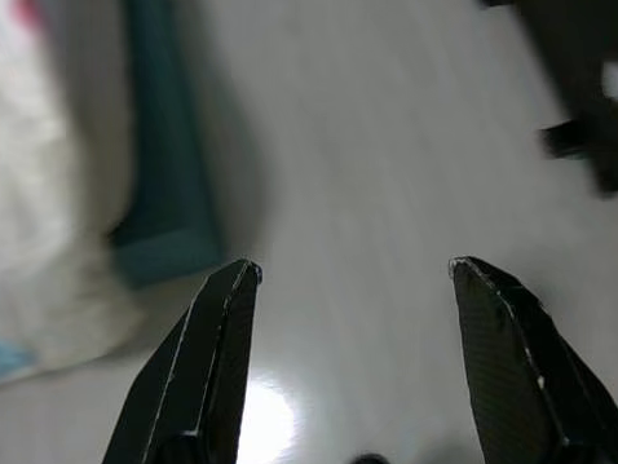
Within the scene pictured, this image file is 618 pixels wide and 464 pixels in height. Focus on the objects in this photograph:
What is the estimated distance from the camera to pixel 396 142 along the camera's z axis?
0.830 meters

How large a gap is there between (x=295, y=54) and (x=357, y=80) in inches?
4.60

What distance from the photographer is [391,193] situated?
80.7 cm

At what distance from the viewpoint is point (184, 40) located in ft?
3.018

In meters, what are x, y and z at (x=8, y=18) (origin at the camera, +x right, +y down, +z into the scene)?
(-0.225, -0.160, 0.397)

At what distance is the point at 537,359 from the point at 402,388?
2.174ft

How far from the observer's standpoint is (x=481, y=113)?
830 millimetres

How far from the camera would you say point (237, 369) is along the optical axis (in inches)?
3.56

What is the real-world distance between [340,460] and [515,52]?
2.220 ft

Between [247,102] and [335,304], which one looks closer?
[335,304]

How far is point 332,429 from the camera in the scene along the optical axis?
699 millimetres

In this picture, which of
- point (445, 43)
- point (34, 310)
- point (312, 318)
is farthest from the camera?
point (445, 43)

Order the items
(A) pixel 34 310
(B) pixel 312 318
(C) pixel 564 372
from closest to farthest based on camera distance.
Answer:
(C) pixel 564 372 → (A) pixel 34 310 → (B) pixel 312 318

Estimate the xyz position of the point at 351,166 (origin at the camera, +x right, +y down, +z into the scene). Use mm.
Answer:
(65, -102, 826)

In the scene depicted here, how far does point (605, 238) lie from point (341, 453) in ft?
1.619

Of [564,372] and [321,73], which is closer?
[564,372]

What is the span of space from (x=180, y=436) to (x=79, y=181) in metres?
0.392

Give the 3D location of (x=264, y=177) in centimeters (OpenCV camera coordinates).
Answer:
(-7.0, -8.5, 83.4)

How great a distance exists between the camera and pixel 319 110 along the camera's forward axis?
0.857 m

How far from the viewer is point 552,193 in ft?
2.604

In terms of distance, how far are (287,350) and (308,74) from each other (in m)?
0.449

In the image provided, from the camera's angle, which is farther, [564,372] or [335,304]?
[335,304]

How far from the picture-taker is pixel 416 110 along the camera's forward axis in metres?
0.841
